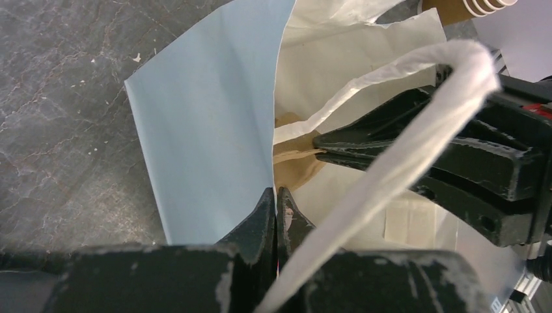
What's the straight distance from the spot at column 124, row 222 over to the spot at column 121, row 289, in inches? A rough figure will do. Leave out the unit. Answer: 14
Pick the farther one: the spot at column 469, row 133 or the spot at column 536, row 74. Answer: spot at column 536, row 74
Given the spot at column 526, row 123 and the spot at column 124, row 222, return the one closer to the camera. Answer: spot at column 526, row 123
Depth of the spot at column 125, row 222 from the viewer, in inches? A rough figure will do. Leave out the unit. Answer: 13
